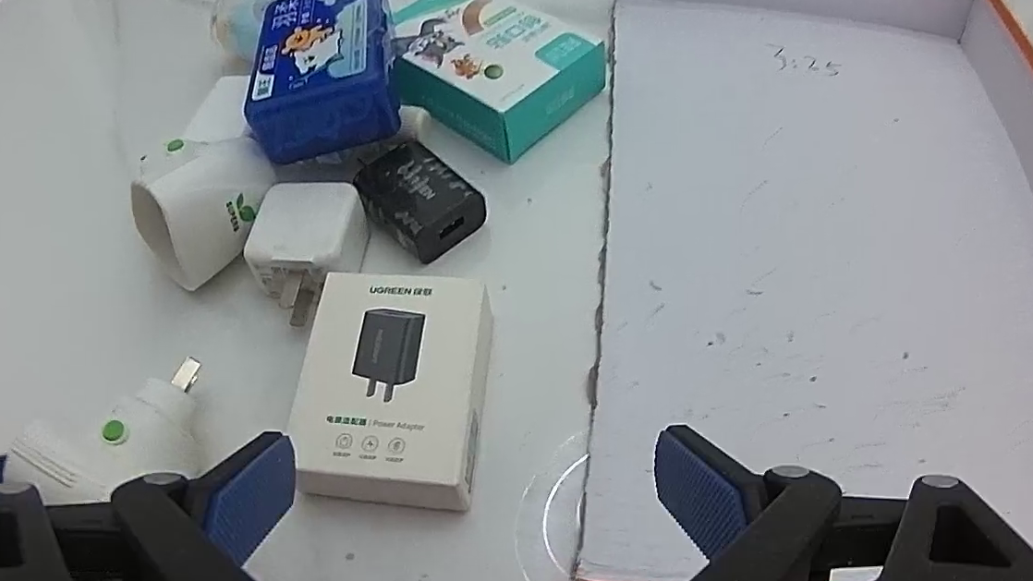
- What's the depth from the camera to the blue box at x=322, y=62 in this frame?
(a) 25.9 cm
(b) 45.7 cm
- (a)
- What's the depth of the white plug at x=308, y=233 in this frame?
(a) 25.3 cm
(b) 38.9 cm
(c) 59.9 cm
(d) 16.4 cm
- (a)
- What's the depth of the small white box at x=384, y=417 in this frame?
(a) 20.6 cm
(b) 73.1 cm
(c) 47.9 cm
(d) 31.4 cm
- (a)
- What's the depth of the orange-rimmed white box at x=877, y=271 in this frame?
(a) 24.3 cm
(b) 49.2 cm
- (a)
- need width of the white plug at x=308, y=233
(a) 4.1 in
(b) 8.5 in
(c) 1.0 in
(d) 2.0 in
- (d)
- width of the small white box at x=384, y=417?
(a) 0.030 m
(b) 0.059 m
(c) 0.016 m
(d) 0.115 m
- (b)
